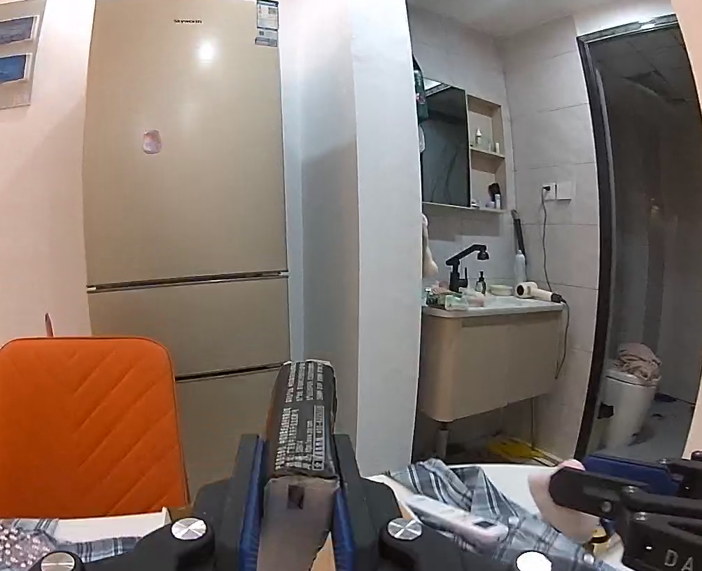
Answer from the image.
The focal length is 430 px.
How long would a straight line from point 535,461 to point 507,232 be in meters?
1.19 metres or so.
Given point 35,545 and point 143,500, return the one closer to the camera.
It's point 35,545.
which is nearer, point 66,333 or point 535,461
That would be point 66,333.
